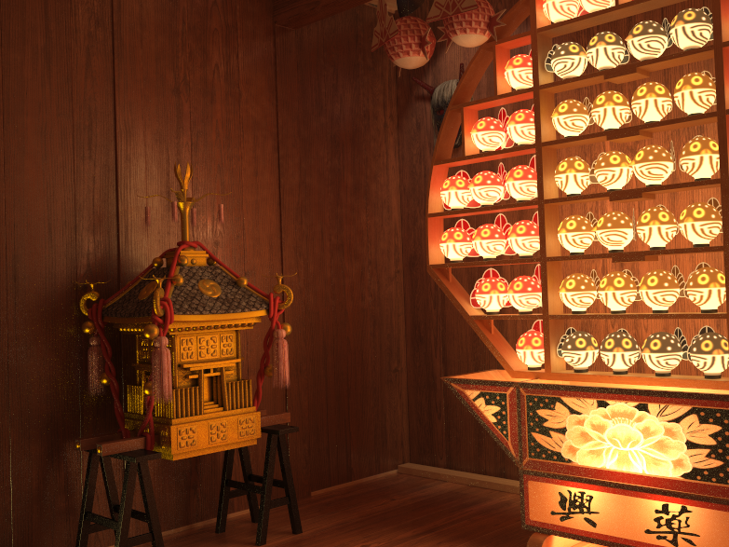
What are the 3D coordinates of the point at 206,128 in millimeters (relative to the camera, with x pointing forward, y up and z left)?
(3752, 648, 700)

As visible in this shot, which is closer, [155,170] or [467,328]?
[155,170]

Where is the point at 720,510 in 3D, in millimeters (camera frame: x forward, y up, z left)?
(2466, -735, -1101)

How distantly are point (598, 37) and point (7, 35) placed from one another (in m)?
2.18

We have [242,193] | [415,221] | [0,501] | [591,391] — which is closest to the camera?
[591,391]

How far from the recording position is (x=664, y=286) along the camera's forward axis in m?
2.73

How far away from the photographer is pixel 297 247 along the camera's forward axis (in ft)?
13.3

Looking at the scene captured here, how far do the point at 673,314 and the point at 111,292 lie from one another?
7.16 ft

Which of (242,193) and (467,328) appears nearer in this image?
(242,193)

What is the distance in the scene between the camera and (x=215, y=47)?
380 cm

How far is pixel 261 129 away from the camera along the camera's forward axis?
3.95 m

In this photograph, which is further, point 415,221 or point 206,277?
point 415,221

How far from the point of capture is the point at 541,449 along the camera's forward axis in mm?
2967

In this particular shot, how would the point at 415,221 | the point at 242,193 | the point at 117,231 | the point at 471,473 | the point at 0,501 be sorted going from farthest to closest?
the point at 415,221 > the point at 471,473 > the point at 242,193 > the point at 117,231 > the point at 0,501

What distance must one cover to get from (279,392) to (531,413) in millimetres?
1398

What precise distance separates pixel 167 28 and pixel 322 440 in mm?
2045

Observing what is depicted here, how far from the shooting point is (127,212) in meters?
3.48

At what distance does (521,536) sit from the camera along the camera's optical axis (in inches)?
126

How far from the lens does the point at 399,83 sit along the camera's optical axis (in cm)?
455

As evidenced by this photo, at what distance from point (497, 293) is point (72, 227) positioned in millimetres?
1688

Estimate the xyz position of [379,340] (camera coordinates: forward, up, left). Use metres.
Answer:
(4.41, -0.36, -0.08)

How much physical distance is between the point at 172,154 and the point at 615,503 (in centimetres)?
230

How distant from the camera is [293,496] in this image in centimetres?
342
